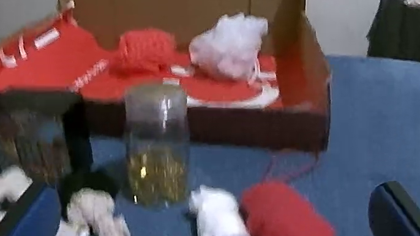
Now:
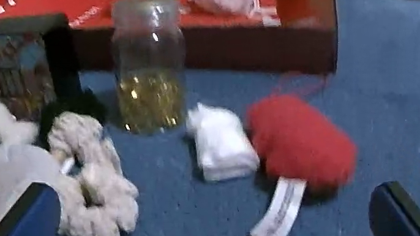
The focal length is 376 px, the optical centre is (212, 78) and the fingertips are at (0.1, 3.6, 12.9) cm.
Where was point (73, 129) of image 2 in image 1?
[90, 204]
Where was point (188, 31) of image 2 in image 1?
[193, 112]
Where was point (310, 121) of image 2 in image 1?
[296, 210]
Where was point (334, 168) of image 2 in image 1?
out of view
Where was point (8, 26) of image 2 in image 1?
[27, 98]
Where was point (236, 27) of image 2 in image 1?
[236, 109]
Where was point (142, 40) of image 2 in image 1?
[152, 128]
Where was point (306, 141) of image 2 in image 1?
[292, 229]
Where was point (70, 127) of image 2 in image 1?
[86, 202]
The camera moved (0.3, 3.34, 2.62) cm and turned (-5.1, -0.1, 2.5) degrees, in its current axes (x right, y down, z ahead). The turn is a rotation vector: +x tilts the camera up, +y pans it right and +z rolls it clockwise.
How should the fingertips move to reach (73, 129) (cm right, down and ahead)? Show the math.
In image 1: (90, 204)
Lens distortion: too large to triangulate
Estimated depth ≈ 18.6 cm
Right of the camera ≈ -7.3 cm
Down from the camera ≈ 2.7 cm
From the fingertips = (right, down, depth) - fingertips = (-7.3, 2.7, 18.6) - (0.1, 3.6, 12.9) = (-7.4, -0.9, 5.7) cm
Between the fingers? no
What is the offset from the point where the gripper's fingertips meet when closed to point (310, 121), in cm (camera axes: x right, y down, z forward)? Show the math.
In image 1: (296, 210)
Lens distortion: too large to triangulate
Estimated depth ≈ 18.0 cm
Right of the camera = (x - centre x) · depth / focal length = (310 - 212) · 18.0 / 376 = 4.7 cm
Down from the camera = (y - centre y) · depth / focal length = (121 - 78) · 18.0 / 376 = 2.1 cm
From the fingertips = (right, down, depth) - fingertips = (4.7, 2.1, 18.0) - (0.1, 3.6, 12.9) = (4.6, -1.5, 5.1) cm
Between the fingers? no
